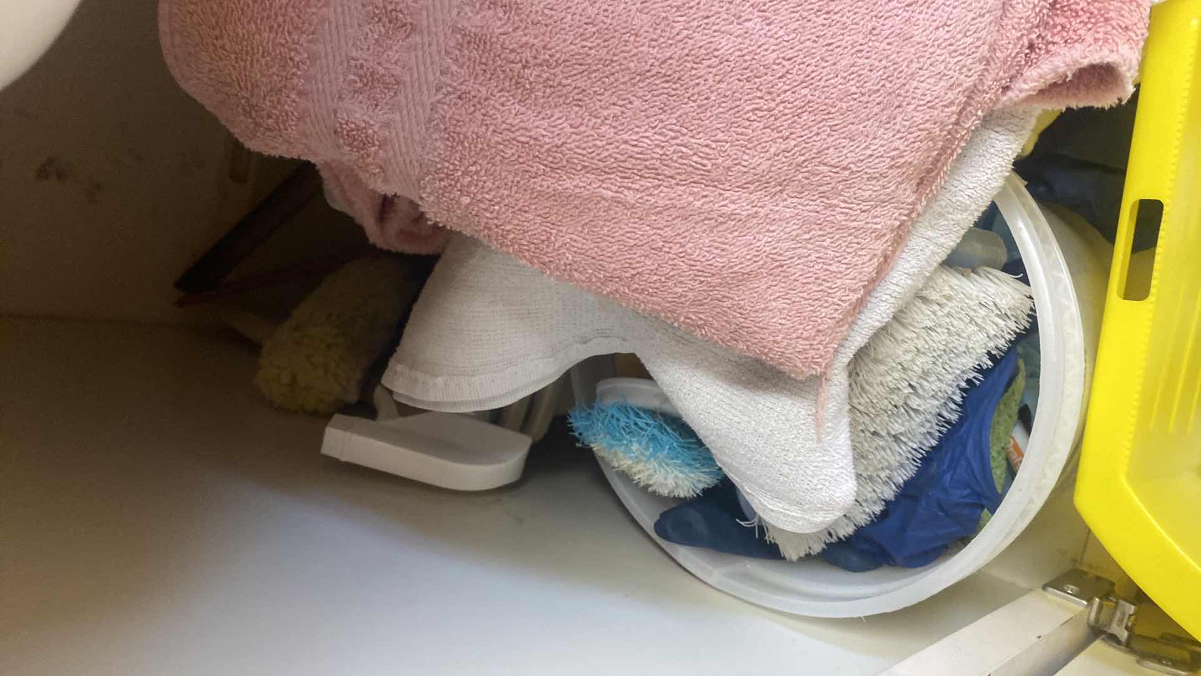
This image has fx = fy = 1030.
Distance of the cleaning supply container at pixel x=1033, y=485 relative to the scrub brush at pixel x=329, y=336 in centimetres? 42.7 centimeters
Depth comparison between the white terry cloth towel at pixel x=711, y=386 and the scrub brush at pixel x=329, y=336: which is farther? The scrub brush
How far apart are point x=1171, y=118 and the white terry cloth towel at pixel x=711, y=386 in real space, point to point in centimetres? 22.5 centimeters
